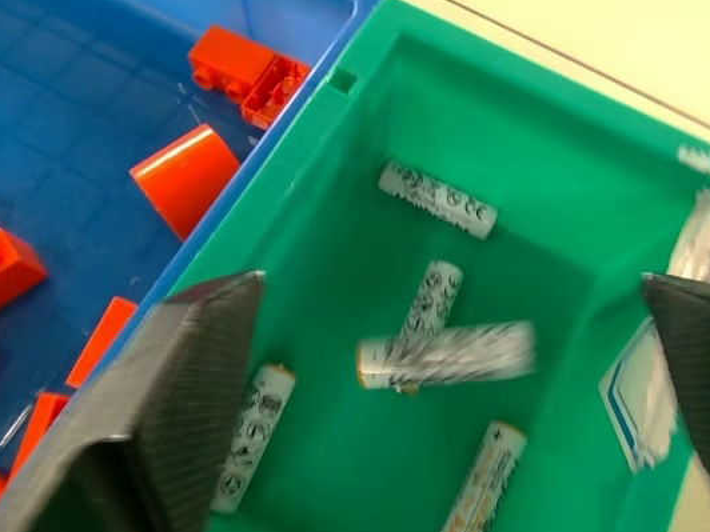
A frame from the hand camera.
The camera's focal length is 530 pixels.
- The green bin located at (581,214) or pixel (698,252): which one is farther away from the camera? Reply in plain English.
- Of the green bin located at (581,214) and pixel (698,252), the one farther from the camera is the green bin located at (581,214).
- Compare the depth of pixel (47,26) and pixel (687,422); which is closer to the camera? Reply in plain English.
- Between pixel (47,26) and pixel (687,422), the lens is nearest to pixel (687,422).
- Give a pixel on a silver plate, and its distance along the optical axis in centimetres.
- No silver plate in view, so I can't say.
